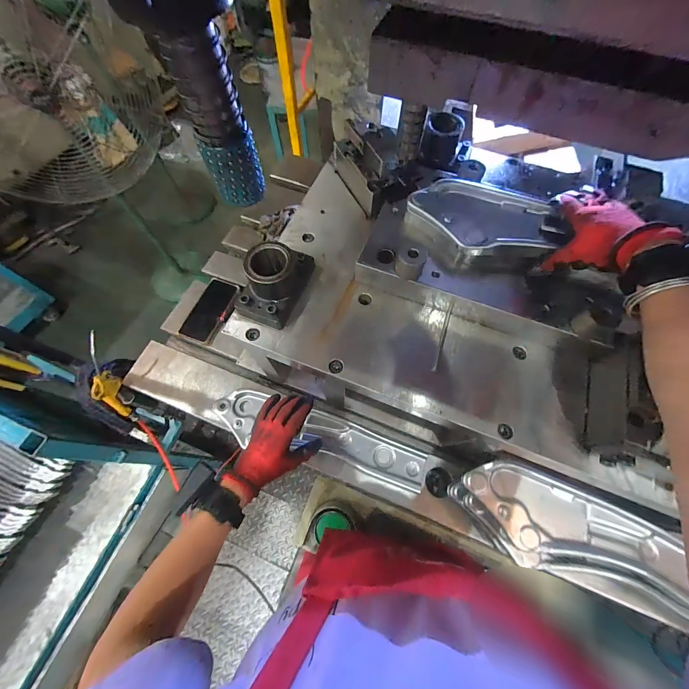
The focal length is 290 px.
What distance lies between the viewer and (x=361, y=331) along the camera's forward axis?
44.5cm

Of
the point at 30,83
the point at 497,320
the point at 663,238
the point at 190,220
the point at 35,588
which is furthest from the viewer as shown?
the point at 190,220

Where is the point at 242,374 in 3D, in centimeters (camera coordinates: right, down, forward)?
(-23.4, 6.8, 67.5)

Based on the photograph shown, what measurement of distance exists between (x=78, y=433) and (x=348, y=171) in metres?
0.96

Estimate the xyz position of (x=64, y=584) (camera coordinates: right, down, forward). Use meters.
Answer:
(-0.699, 0.600, 0.736)

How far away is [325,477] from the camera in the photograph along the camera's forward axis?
22.81 inches

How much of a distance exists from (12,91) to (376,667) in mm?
1870

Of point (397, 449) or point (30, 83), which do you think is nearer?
point (397, 449)

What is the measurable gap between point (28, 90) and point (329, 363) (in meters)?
1.67

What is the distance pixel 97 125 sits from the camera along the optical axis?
71.97 inches

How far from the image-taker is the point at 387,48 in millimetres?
208

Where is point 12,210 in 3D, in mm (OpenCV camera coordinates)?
(-1721, -696, 1530)

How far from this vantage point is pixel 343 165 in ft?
1.80

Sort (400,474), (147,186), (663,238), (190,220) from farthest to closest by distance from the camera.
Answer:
(190,220) → (147,186) → (400,474) → (663,238)

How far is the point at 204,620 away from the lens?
0.43 metres

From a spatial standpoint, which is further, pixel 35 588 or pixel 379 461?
pixel 35 588

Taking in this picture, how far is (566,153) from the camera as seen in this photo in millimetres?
827

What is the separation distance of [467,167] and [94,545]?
1.24 m

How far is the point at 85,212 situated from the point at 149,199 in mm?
531

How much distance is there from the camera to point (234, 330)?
17.41 inches

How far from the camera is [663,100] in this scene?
183 mm

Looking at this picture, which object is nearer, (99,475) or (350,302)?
(350,302)

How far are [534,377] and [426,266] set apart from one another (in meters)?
0.23
